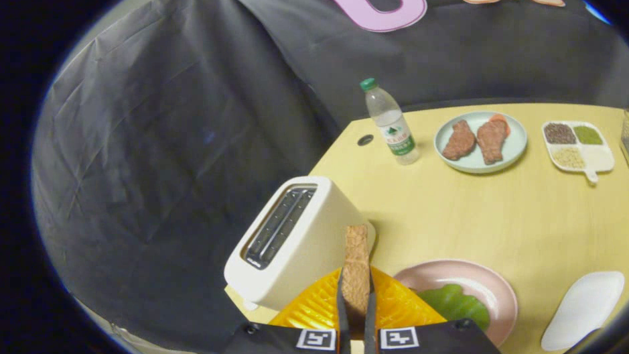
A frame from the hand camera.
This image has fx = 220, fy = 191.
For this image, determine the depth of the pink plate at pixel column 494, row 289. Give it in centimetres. about 16.4 centimetres
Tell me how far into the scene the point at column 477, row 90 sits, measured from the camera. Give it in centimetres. about 45.7 centimetres
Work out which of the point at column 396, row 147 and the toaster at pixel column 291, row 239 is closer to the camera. the toaster at pixel column 291, row 239
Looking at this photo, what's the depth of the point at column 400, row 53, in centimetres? about 51.6 centimetres
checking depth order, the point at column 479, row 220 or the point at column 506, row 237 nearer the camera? the point at column 506, row 237
